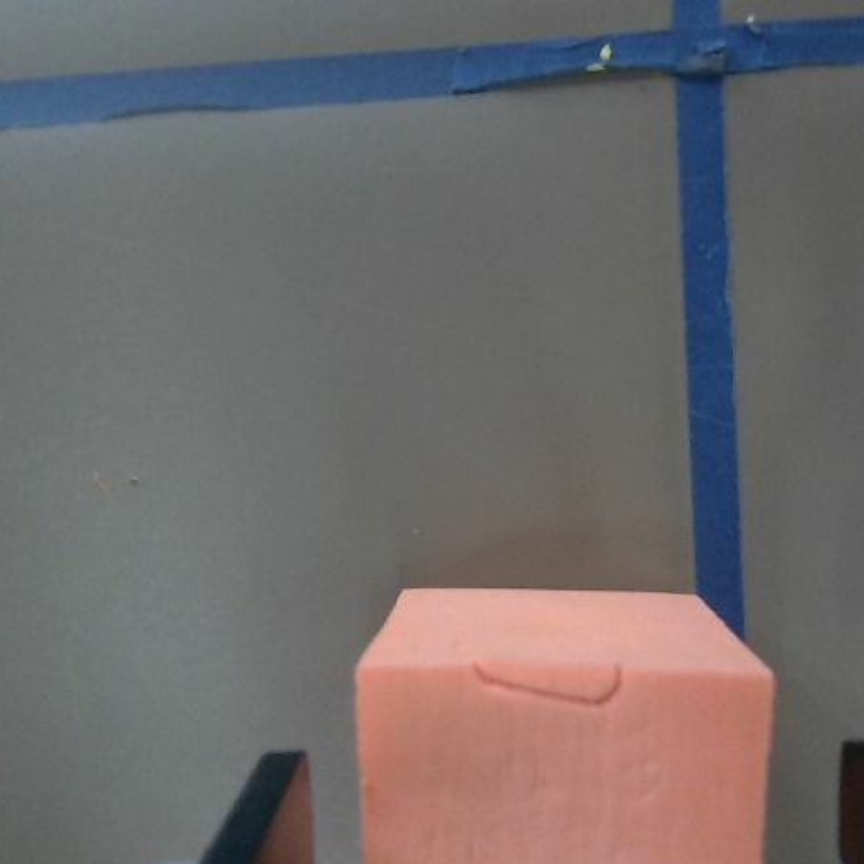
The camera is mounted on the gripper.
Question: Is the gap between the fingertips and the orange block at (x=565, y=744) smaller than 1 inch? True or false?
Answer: false

